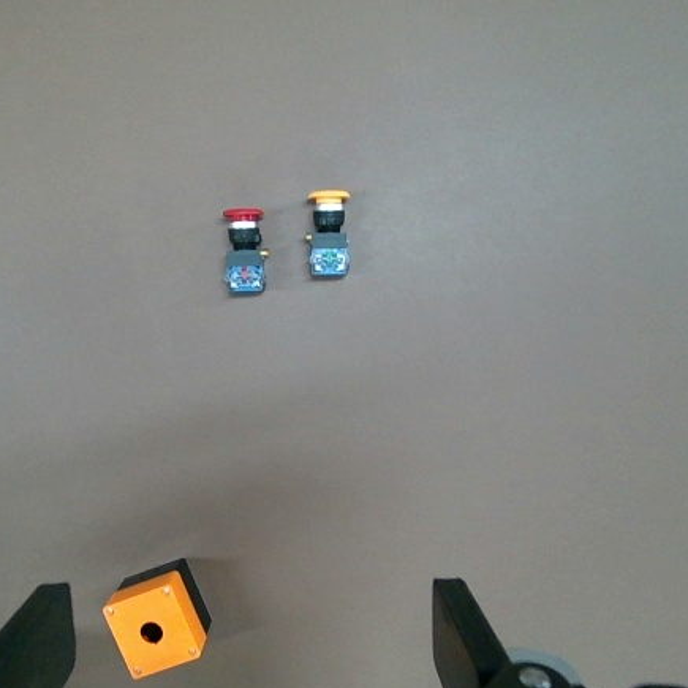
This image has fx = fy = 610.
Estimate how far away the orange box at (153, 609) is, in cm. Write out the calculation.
Actual size ≈ 9.7 cm
Edge pixels: (139, 573), (176, 665)
Size in the image = sqrt((176 - 139)^2 + (665 - 573)^2) = 99 px
Distance = focal length * actual size / size in the image = 610 * 9.7 / 99 = 59.8 cm
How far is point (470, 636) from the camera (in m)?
0.12
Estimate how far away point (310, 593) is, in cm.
62.7
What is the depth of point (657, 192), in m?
0.56
